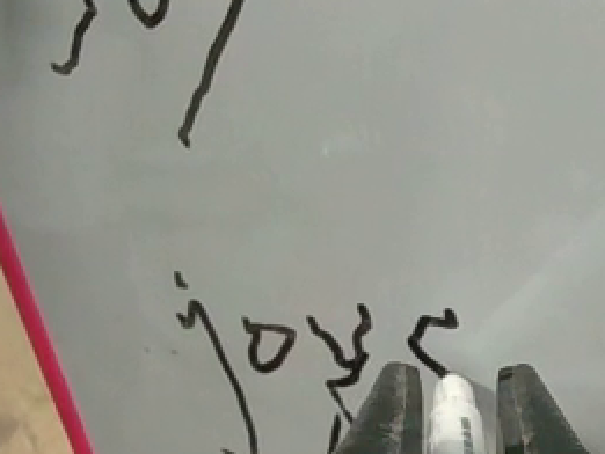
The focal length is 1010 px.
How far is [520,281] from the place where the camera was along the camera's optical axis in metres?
0.192

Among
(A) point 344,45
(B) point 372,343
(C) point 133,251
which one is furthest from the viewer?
(C) point 133,251

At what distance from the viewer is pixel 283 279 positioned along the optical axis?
222 mm

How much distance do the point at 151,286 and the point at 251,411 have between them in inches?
1.48

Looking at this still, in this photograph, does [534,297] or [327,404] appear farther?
[327,404]

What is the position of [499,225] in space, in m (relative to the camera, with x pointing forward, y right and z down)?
(0.189, 0.038, 0.000)

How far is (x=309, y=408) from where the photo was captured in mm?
235

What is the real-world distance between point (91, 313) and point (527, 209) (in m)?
0.120

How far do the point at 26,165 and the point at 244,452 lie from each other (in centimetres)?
8.5

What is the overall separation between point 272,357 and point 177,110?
0.060m

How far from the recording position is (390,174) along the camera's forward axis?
0.647 ft

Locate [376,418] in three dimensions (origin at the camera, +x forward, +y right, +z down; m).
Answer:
(0.136, 0.010, 0.026)

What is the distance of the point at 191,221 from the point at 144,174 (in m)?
0.014

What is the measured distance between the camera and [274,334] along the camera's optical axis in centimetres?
23.0

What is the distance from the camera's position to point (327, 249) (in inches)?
8.37

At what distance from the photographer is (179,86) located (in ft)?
0.703

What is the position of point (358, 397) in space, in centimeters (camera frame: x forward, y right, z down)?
(22.6, 1.3, 3.8)

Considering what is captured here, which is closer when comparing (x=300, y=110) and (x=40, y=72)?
(x=300, y=110)

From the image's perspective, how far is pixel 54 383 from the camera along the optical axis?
276mm

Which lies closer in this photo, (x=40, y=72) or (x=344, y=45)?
(x=344, y=45)

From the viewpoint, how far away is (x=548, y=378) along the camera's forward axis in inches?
7.79

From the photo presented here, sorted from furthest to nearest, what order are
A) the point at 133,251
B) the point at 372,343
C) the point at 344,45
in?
the point at 133,251 → the point at 372,343 → the point at 344,45
